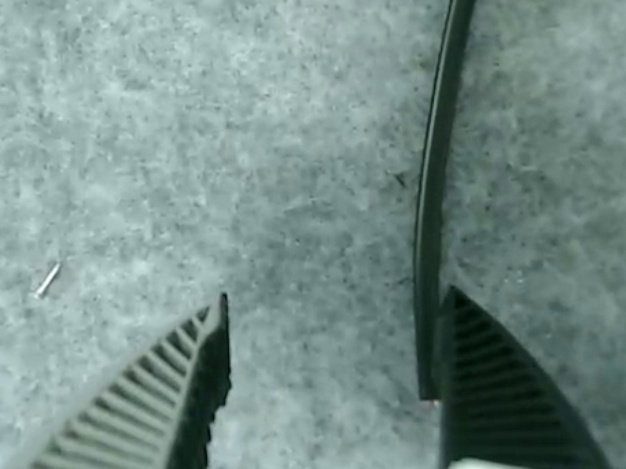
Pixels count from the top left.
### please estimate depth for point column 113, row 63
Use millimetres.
Around 145 millimetres

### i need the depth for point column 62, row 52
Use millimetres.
Around 146 millimetres

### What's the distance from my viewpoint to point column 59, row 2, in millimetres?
Around 145 millimetres

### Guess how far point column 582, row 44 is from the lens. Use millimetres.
Around 139 millimetres

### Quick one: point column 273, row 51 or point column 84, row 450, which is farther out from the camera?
Point column 273, row 51

